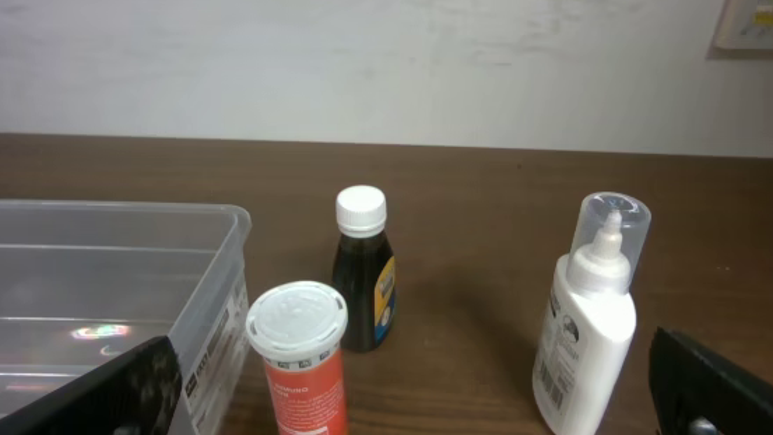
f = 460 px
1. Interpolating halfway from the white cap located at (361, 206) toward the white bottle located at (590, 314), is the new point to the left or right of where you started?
right
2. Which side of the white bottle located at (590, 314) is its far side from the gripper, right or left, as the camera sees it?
right
